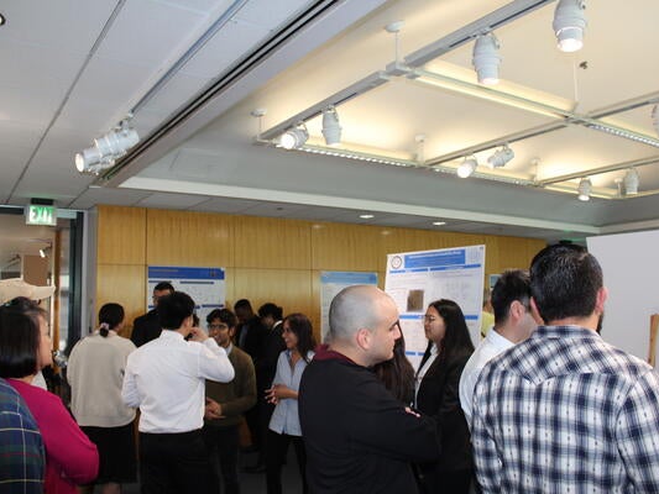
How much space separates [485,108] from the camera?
5.63m

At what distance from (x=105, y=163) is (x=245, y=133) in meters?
1.67

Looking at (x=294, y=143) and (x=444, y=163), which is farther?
(x=444, y=163)

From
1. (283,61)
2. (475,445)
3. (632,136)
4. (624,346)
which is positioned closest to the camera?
(475,445)

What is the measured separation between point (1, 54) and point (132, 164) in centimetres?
208

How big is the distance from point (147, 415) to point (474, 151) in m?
3.95

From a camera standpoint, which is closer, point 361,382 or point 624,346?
point 361,382

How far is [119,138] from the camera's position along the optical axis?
4.11m

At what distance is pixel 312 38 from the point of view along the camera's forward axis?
2.96 m

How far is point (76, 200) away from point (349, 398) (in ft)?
19.8

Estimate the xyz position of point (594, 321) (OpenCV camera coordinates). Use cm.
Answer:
(72, 20, 163)

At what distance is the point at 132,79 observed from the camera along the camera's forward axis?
3.58 meters

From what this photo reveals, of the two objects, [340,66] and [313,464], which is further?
[340,66]

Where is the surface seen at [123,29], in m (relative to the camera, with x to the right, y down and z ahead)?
(-1.00, -1.06, 2.97)

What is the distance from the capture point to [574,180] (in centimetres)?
832

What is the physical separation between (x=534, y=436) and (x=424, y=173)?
5983 millimetres

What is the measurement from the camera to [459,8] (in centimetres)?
383

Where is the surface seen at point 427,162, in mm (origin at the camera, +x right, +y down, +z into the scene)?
(1030, -893, 6364)

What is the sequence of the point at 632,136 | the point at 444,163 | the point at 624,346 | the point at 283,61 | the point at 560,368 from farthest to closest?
the point at 444,163 → the point at 632,136 → the point at 624,346 → the point at 283,61 → the point at 560,368

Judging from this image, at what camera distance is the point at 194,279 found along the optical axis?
25.6 feet

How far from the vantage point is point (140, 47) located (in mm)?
3172

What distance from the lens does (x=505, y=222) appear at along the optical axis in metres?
9.52

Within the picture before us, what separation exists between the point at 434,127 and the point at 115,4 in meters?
3.89
